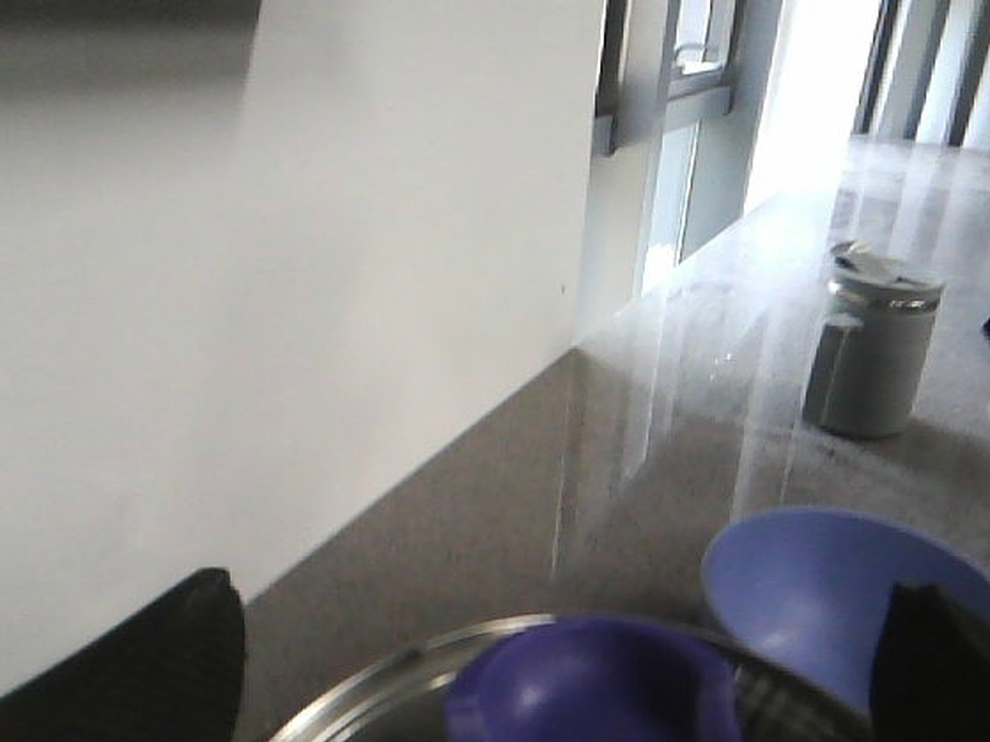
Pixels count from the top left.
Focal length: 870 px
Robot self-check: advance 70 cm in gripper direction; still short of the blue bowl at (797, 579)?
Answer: No
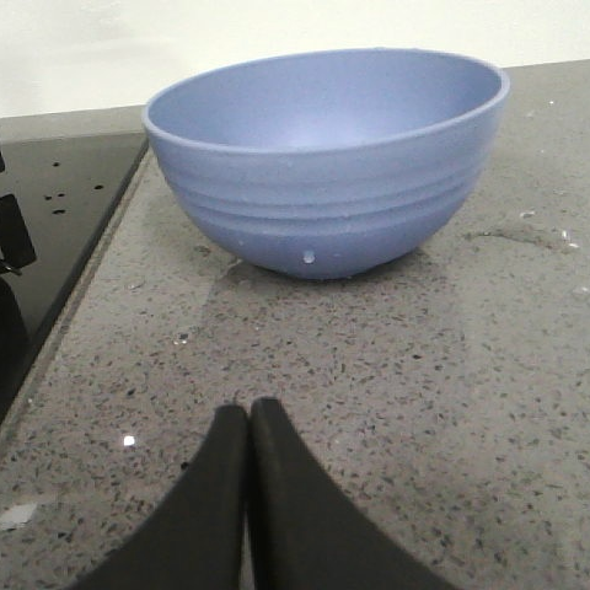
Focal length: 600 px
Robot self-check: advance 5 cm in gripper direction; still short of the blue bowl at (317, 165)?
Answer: Yes
